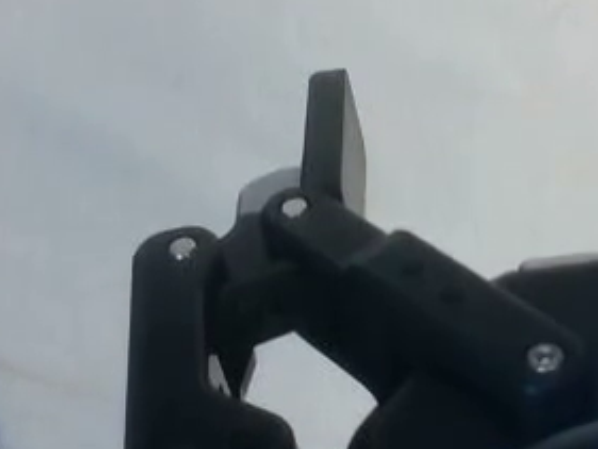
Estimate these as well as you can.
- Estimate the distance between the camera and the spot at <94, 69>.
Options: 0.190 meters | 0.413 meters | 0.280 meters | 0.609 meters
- 0.609 meters
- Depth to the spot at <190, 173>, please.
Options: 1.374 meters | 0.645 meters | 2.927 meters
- 0.645 meters
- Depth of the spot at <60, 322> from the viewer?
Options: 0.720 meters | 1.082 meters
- 0.720 meters
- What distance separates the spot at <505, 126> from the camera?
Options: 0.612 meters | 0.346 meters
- 0.612 meters
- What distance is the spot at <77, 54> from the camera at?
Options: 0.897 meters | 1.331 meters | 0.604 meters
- 0.604 meters
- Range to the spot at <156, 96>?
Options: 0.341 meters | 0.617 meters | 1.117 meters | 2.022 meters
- 0.617 meters
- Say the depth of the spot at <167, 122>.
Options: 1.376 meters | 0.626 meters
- 0.626 meters
